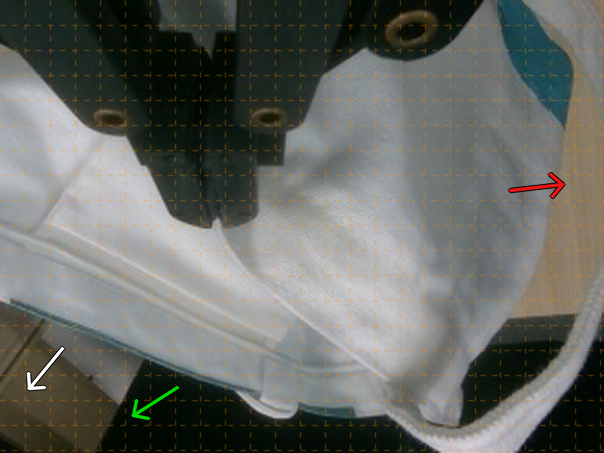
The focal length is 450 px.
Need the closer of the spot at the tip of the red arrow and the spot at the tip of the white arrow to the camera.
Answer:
The spot at the tip of the red arrow.
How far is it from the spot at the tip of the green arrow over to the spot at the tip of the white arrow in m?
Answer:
0.47 m.
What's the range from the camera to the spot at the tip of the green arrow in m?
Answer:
1.31 m.
